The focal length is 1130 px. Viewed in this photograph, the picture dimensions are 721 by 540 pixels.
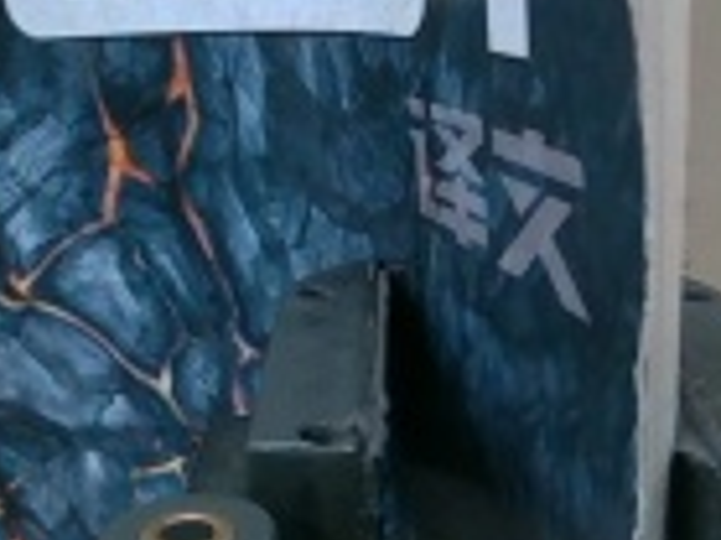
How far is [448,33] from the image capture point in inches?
3.77

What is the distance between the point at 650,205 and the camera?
0.075m

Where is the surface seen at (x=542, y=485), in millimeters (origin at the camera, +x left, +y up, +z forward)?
(-15, -17, 90)

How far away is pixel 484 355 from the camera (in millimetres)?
96

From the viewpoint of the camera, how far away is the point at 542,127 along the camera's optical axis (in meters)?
0.084

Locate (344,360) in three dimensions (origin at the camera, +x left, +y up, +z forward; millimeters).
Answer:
(1, -7, 90)

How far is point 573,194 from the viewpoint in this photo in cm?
8.2

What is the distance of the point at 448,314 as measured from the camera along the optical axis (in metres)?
0.101

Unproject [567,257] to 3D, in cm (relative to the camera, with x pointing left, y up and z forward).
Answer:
(-1.6, 0.1, 8.4)

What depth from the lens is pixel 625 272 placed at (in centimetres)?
7.8

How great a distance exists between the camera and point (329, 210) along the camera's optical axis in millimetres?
119

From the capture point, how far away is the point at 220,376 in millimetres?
143
